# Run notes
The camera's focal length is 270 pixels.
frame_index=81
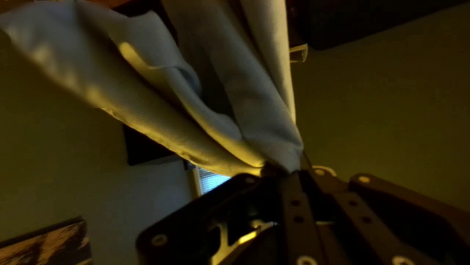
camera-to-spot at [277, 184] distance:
4.7 inches
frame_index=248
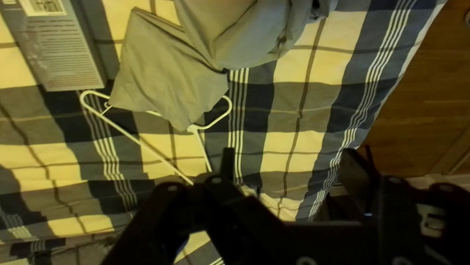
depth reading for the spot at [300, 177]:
32.8 inches
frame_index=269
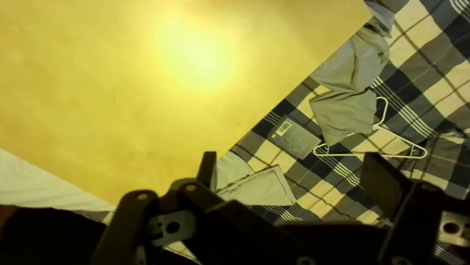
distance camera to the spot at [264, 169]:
41.0 inches
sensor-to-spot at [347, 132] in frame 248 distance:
28.6 inches
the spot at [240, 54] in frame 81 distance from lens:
5.3 inches
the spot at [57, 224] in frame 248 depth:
31.9 inches
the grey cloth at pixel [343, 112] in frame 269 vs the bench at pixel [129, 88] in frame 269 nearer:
the bench
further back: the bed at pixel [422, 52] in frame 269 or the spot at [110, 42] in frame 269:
the bed at pixel [422, 52] in frame 269
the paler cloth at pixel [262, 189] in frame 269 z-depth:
42.3 inches
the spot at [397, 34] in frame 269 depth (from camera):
32.9 inches
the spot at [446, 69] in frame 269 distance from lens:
35.5 inches
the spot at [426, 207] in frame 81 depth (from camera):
4.0 inches
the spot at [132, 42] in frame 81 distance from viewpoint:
4.6 inches
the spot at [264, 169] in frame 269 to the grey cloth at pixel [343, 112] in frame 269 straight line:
13.9 inches
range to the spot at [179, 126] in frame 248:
23.7 inches
